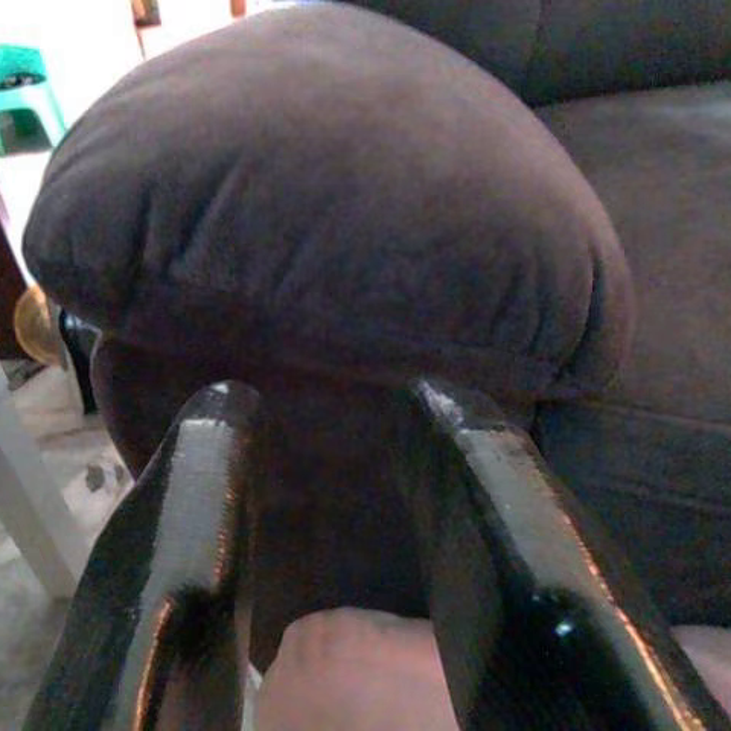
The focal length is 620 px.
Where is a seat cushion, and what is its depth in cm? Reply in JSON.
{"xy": [308, 191], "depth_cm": 21.7}
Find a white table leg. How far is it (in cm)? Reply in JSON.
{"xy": [0, 456], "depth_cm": 60.3}
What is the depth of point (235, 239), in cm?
21.9
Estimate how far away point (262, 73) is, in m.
0.246
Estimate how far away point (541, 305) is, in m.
0.229
